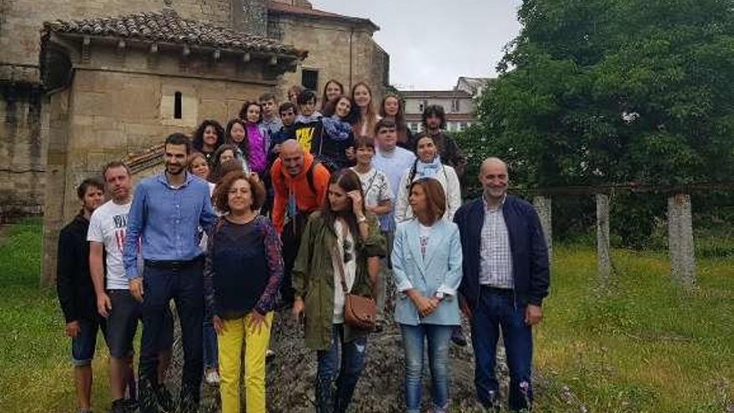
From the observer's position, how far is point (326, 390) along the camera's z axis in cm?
462

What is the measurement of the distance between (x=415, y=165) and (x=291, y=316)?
1.78 meters

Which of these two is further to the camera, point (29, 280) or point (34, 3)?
point (34, 3)

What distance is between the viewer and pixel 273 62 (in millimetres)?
12211

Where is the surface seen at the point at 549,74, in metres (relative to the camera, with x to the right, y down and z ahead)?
(6.14, -4.44, 22.36)

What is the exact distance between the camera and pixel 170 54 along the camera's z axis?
11812 millimetres

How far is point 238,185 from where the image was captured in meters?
4.53

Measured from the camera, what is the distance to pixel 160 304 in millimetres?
4773

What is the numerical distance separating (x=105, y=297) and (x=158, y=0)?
21.4 meters

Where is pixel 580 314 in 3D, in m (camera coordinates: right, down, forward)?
(3.20, 1.62, 9.97)

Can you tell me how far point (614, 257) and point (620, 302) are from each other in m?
8.02

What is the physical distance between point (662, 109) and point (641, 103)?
2.09ft

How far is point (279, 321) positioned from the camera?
601 cm

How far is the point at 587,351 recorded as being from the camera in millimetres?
7746

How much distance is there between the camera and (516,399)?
500 centimetres

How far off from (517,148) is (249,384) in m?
20.2

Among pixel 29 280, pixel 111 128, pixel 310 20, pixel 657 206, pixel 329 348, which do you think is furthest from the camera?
pixel 310 20

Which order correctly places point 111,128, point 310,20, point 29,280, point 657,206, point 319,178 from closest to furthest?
point 319,178 < point 111,128 < point 29,280 < point 657,206 < point 310,20

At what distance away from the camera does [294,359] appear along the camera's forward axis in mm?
5488

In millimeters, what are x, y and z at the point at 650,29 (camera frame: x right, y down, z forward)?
(9157, -5718, 21469)

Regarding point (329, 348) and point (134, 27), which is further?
point (134, 27)

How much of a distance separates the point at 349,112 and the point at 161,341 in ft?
10.3
